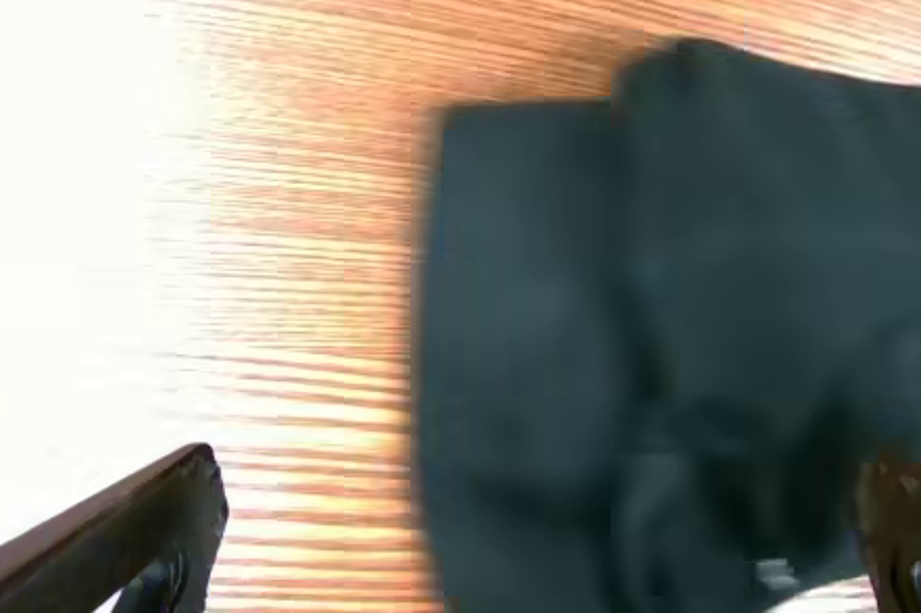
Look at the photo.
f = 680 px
Query: if the hand moves 12 centimeters straight ahead, does it still fall short of the black fabric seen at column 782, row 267
(Y/N)
Result: Y
Query: Sideways move to line up with the black fabric, please.
Result: Probably 8.8 centimeters right.
